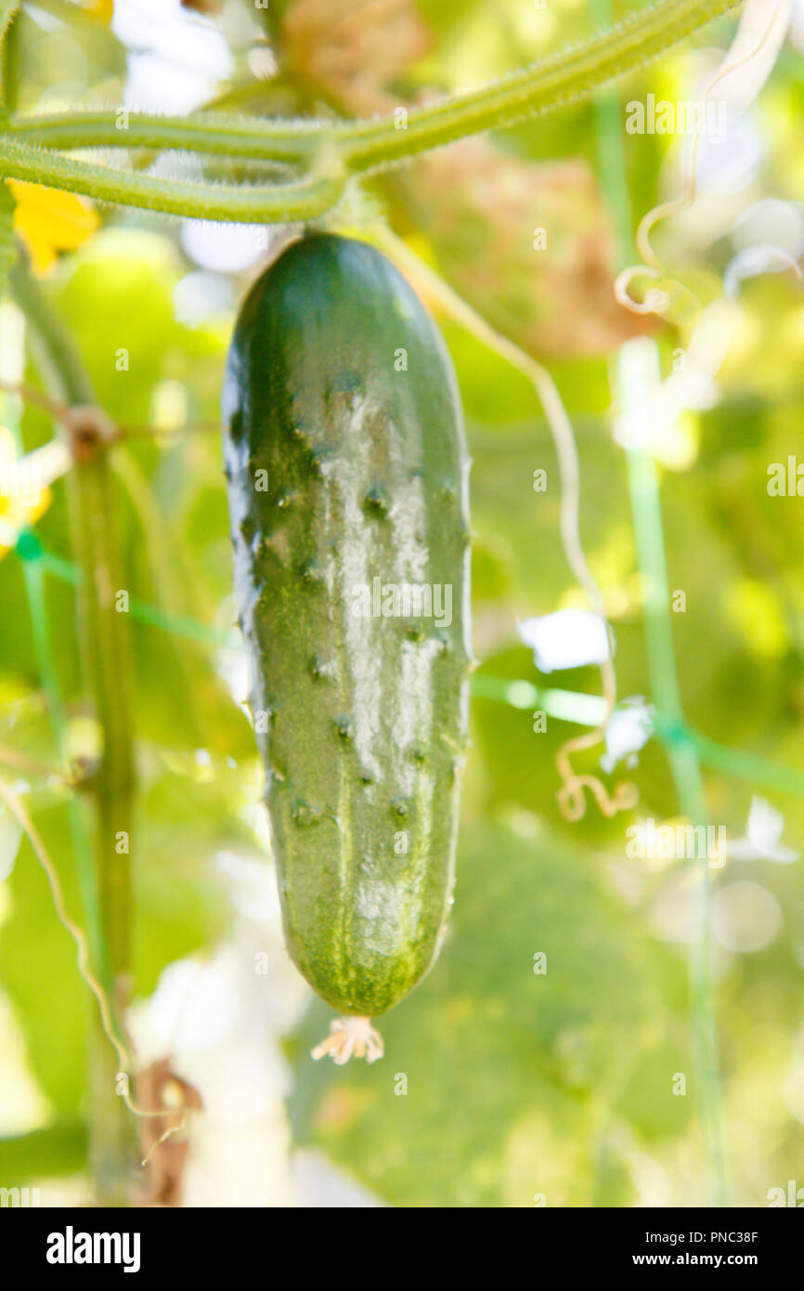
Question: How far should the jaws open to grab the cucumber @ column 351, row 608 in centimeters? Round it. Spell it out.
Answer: three centimetres

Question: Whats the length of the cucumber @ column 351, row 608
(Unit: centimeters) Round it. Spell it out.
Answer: twelve centimetres

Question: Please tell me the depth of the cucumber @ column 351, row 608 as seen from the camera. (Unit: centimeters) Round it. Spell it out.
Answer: twenty-seven centimetres

